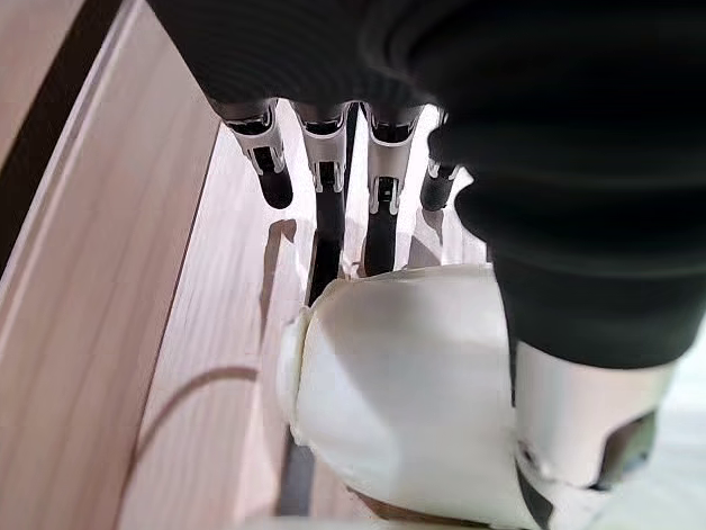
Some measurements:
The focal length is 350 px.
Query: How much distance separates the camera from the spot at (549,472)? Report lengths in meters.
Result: It's about 0.087 meters away.
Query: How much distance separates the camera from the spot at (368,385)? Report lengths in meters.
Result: It's about 0.120 meters away.
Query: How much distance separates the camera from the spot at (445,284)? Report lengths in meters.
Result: It's about 0.126 meters away.
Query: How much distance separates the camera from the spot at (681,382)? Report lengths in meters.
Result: It's about 0.131 meters away.
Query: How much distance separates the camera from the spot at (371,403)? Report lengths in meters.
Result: It's about 0.119 meters away.
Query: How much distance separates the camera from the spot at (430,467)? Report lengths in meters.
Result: It's about 0.109 meters away.
